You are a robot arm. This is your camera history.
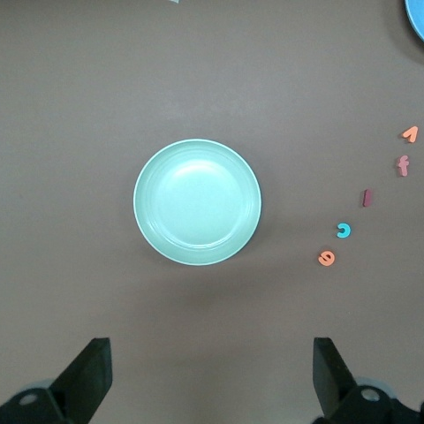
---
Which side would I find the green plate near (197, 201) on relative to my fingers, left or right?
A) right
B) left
B
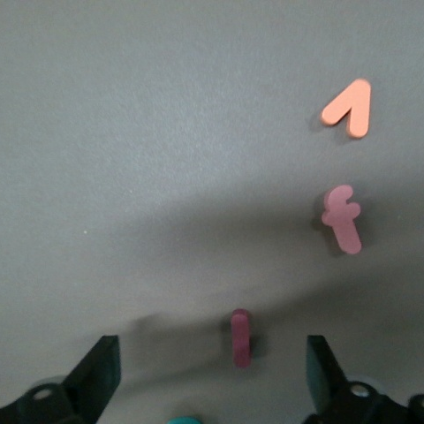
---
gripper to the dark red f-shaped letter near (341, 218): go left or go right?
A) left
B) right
B
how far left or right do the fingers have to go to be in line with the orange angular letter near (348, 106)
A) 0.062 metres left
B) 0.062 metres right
B
